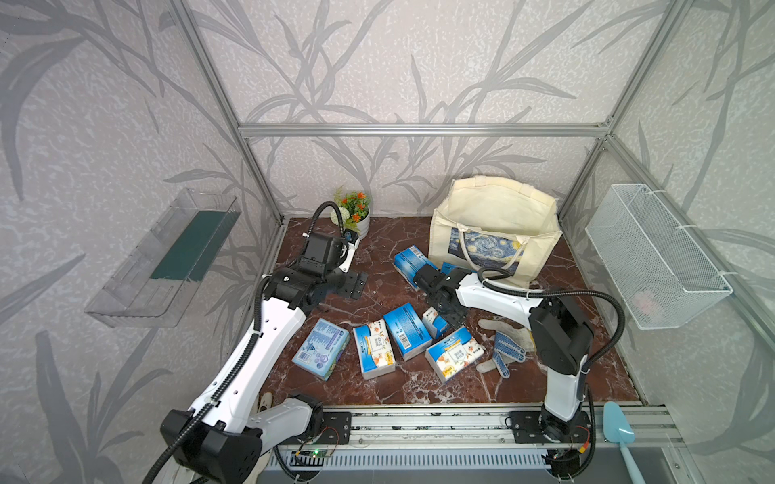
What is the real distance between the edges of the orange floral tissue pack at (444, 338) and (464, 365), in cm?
8.3
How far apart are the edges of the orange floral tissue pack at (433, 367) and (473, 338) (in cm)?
13.6
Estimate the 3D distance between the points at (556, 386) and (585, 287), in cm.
56.0
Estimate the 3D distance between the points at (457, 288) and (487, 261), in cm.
35.9
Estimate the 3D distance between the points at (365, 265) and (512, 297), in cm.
63.7
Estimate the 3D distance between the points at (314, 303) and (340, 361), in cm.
42.0
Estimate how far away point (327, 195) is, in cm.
118.4
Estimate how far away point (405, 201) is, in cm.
121.6
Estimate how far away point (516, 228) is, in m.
1.022
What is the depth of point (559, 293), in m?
0.516
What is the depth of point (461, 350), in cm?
80.8
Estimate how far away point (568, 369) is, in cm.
49.0
